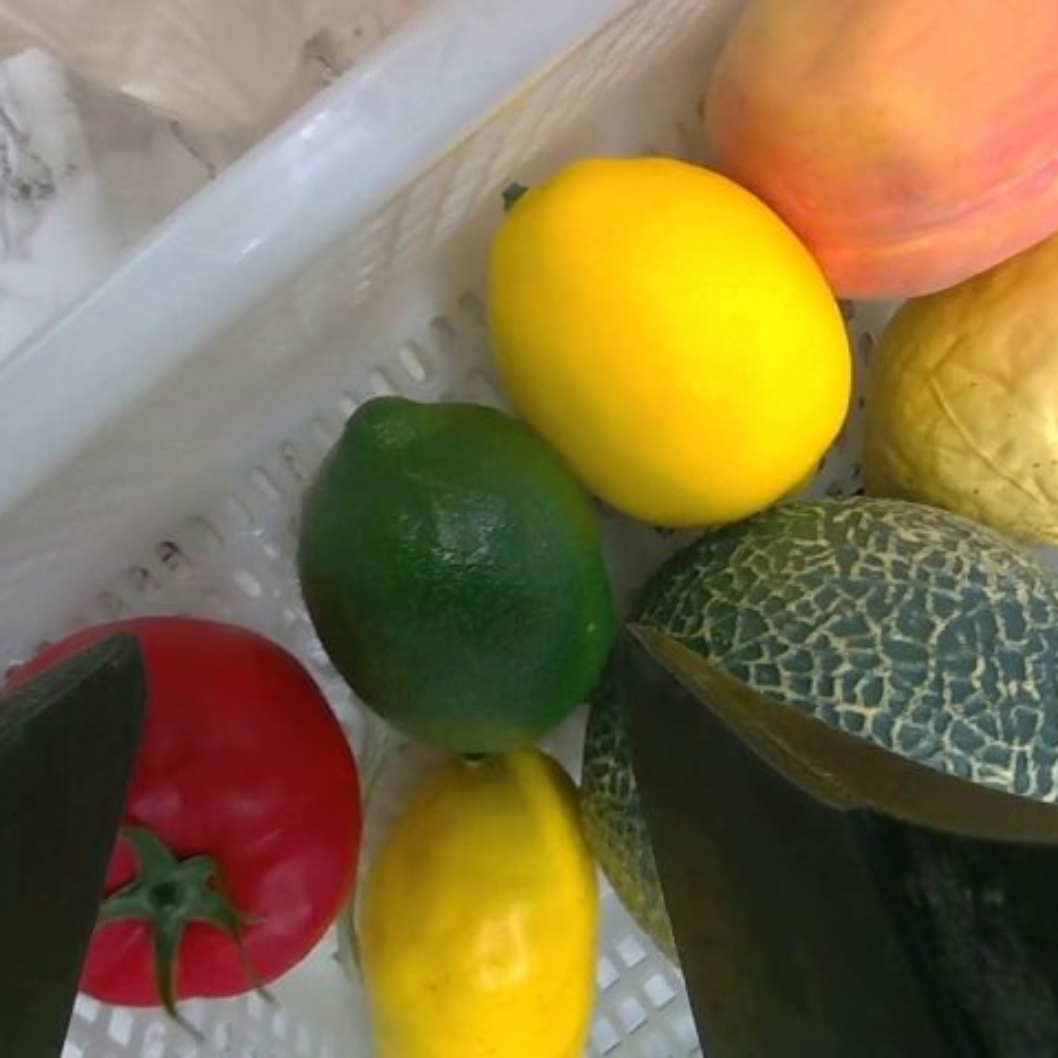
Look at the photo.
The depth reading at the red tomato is 15.9 cm.
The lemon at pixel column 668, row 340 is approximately 7.8 cm in width.
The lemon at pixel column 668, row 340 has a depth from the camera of 15.7 cm.
